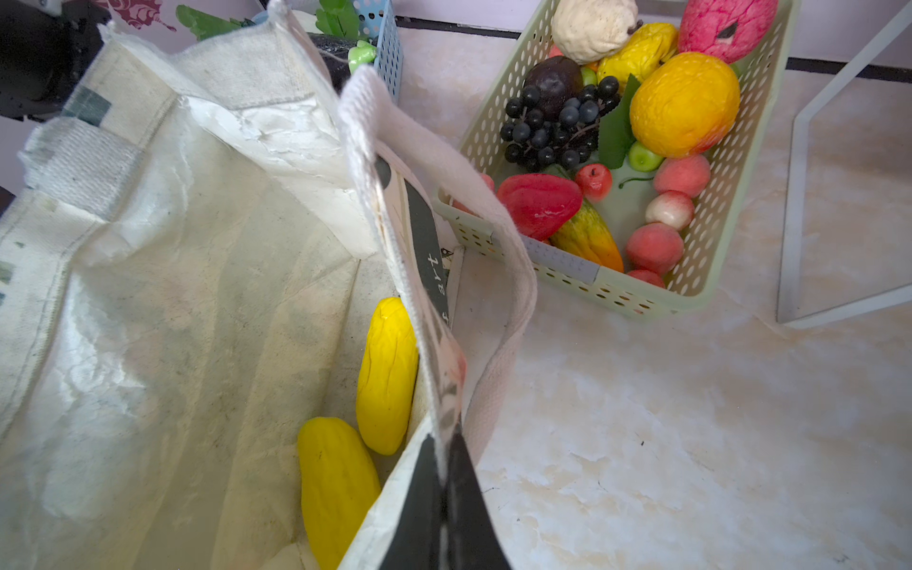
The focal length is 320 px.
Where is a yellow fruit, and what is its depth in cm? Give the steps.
Pixel: (685, 103)
Edge pixels: (653, 73), (720, 139)
Size in the image = sqrt((720 - 653)**2 + (139 - 73)**2) = 94 px
Actual size ~ 7.0 cm
Distance from the camera = focal length * actual size / size in the image = 320 * 7.0 / 94 = 23.8 cm
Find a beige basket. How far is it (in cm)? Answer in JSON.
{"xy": [619, 291], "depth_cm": 22.9}
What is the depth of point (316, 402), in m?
0.29
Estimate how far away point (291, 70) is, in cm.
14.2
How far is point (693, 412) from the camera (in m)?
0.25
